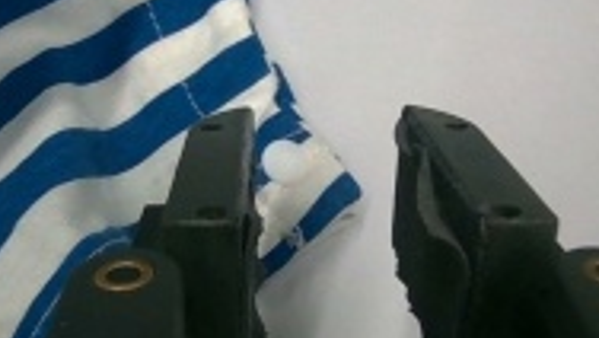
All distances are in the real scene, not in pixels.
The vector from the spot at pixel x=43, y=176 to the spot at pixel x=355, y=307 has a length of 0.06 m.
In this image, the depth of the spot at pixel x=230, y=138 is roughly 0.10 m.
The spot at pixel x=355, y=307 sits 0.13 m from the camera.
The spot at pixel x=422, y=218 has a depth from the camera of 0.09 m.
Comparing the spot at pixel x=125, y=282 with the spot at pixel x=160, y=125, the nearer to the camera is the spot at pixel x=125, y=282.
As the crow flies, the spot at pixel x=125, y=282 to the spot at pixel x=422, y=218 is 0.04 m.
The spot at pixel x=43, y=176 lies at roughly 0.12 m from the camera.
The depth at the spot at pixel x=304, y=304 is 0.13 m.
